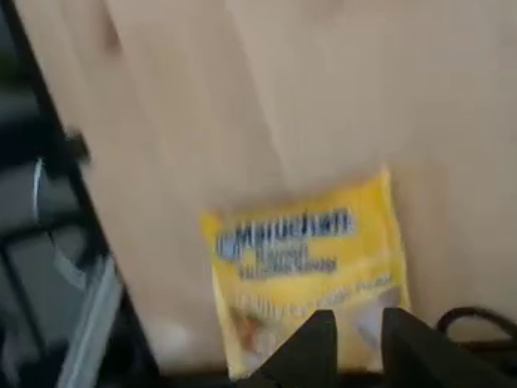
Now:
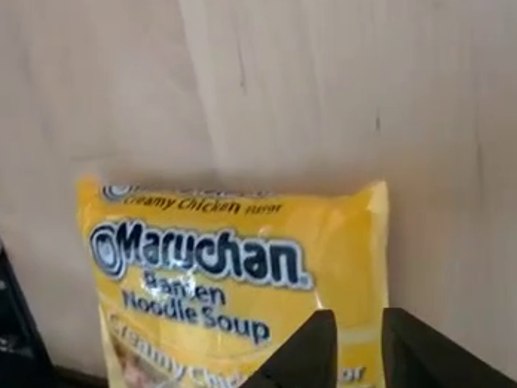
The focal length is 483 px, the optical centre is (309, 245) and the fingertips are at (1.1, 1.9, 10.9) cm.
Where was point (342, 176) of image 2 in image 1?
[362, 175]
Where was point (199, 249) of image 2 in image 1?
[291, 225]
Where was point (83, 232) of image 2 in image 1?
[210, 239]
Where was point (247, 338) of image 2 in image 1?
[323, 272]
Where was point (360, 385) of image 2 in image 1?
[390, 285]
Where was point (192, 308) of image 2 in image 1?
[287, 265]
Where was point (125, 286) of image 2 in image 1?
[242, 264]
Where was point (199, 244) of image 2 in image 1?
[290, 223]
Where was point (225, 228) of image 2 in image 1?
[304, 210]
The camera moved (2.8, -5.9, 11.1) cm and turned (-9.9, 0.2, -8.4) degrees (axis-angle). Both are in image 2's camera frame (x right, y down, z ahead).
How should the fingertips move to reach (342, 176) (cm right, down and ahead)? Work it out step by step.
Match in image 1: (362, 175)
Lens distortion: small
Without the rotation = (362, 175) rotated by (9.9, -0.2, 8.4) degrees = (379, 96)
Disparity in y = 96 - 176 = -80 px
Pixels from centre = 96 - 245 = -149 px
Depth = (focal length · move down - pixels from centre · move ahead) / disparity = (483 · (-5.9) - (-149) · 11.1) / (-80) = (-2849.7 - (-1653.9)) / (-80) = -1195.8 / (-80) = 14.9 cm
Right of the camera = (x - centre x) · depth / focal length = (342 - 309) · 14.9 / 483 = 1.0 cm
Down from the camera = (y - centre y) · depth / focal length = (176 - 245) · 14.9 / 483 = -2.1 cm
From the fingertips = (right, down, depth) - fingertips = (1.0, -2.1, 14.9) - (1.1, 1.9, 10.9) = (-0.1, -4.0, 4.0) cm
Would closing now pinch that exact spot? no
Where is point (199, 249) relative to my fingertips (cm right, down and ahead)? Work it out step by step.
Match in image 1: (291, 225)
Lens distortion: small
Without the rotation = (291, 225) rotated by (9.9, -0.2, 8.4) degrees = (298, 138)
Disparity in y = 138 - 249 = -111 px
Pixels from centre = 138 - 245 = -107 px
Depth = (focal length · move down - pixels from centre · move ahead) / disparity = (483 · (-5.9) - (-107) · 11.1) / (-111) = (-2849.7 - (-1187.7)) / (-111) = -1662 / (-111) = 15.0 cm
Right of the camera = (x - centre x) · depth / focal length = (199 - 309) · 15.0 / 483 = -3.4 cm
Down from the camera = (y - centre y) · depth / focal length = (249 - 245) · 15.0 / 483 = 0.1 cm
From the fingertips = (right, down, depth) - fingertips = (-3.4, 0.1, 15.0) - (1.1, 1.9, 10.9) = (-4.5, -1.8, 4.1) cm
Would closing now pinch that exact spot? no
